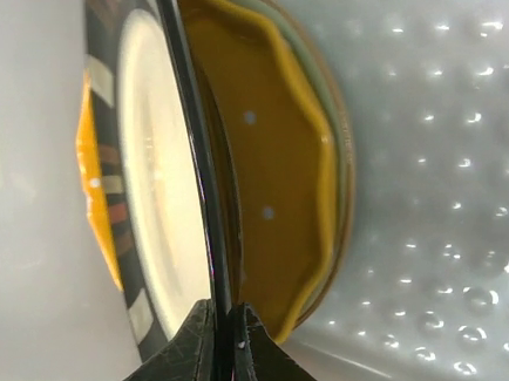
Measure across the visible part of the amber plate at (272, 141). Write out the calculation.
True span ≈ 12.9 cm
Edges: (242, 7), (307, 307)
Span in the image = sqrt((307 - 242)^2 + (307 - 7)^2) = 307 px
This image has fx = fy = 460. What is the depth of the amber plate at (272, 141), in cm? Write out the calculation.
Depth = focal length * true span / span in the image = 460 * 12.9 / 307 = 19.3 cm
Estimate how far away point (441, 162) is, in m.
0.190
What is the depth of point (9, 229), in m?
0.292
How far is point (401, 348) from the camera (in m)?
0.224
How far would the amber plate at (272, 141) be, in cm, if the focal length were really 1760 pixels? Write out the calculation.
Depth = focal length * true span / span in the image = 1760 * 12.9 / 307 = 74.0 cm
